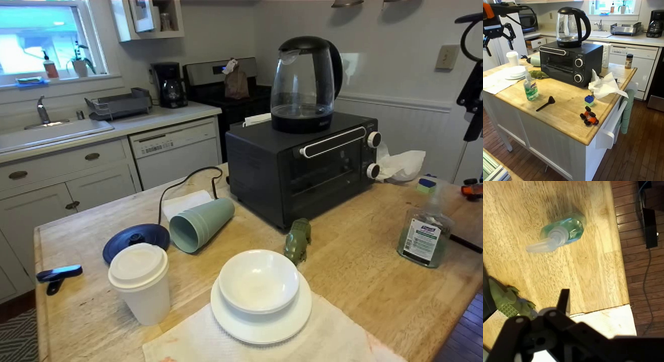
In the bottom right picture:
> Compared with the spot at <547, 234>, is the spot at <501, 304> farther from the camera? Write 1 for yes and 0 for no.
1
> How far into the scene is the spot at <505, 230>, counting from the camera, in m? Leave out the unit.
0.413
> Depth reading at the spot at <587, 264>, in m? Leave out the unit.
0.419
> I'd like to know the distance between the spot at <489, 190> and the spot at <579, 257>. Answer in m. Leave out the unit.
0.228
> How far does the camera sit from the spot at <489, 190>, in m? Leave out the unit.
0.387
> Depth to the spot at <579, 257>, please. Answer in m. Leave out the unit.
0.415
